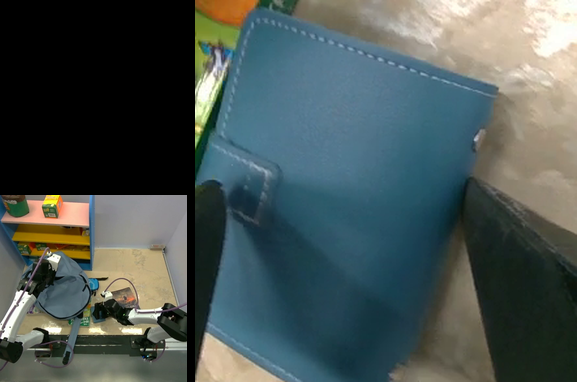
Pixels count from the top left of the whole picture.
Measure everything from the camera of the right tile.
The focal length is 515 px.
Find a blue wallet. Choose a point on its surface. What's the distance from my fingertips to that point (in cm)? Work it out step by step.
Where the fingertips would meet: pixel (342, 192), depth ≈ 14.9 cm
Blue wallet: pixel (351, 202), depth ≈ 13.5 cm
Forward = object depth - fingertip depth = 13.5 - 14.9 = -1.4 cm
Right of the fingertips ≈ 0.2 cm
Down from the fingertips ≈ 0.1 cm
Straight-line distance = sqrt(forward^2 + right^2 + down^2) = sqrt((-1.4)^2 + 0.2^2 + 0.1^2) = 1.4 cm
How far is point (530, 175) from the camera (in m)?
0.145
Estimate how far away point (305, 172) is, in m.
0.138
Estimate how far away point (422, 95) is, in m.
0.130
